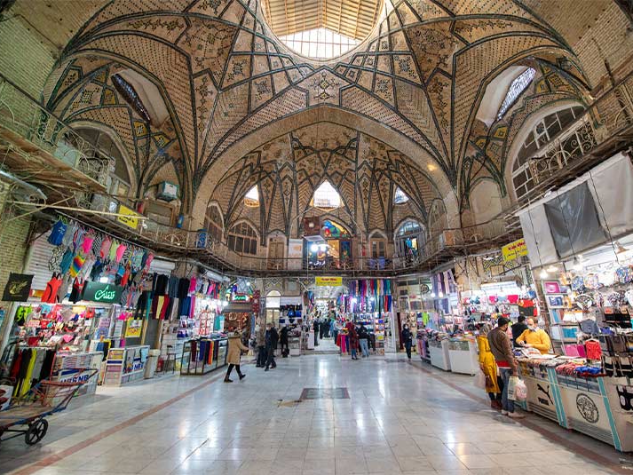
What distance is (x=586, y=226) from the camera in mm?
6037

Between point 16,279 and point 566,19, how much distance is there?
14.6 meters

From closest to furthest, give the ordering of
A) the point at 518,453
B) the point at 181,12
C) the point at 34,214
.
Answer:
the point at 518,453
the point at 34,214
the point at 181,12

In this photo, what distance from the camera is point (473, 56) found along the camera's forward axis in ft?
36.9

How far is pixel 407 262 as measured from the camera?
18.6m

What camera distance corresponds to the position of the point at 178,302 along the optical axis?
13152mm

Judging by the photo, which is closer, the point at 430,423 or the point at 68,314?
the point at 430,423

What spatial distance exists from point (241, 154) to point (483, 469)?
15597mm

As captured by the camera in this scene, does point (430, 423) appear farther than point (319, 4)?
No

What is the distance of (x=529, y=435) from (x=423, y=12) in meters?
14.1

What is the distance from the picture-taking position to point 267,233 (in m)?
20.7

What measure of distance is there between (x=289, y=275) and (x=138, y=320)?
9291mm

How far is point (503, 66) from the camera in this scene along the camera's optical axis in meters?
10.4

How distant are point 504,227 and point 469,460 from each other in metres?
10.2

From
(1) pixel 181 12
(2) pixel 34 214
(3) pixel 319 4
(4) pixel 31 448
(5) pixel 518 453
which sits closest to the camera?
(5) pixel 518 453

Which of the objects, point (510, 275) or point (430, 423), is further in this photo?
point (510, 275)

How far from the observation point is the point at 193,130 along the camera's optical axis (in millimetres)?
13873

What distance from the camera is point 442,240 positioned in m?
13.9

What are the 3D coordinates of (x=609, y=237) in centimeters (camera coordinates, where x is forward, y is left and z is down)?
(544, -576, 0)

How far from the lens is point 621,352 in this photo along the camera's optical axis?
3.66 m

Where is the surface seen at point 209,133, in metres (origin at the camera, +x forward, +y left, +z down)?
(14.39, 5.18, -5.09)

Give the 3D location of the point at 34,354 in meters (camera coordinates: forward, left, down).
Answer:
(7.10, 6.63, 2.76)

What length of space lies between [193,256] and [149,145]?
17.5 ft
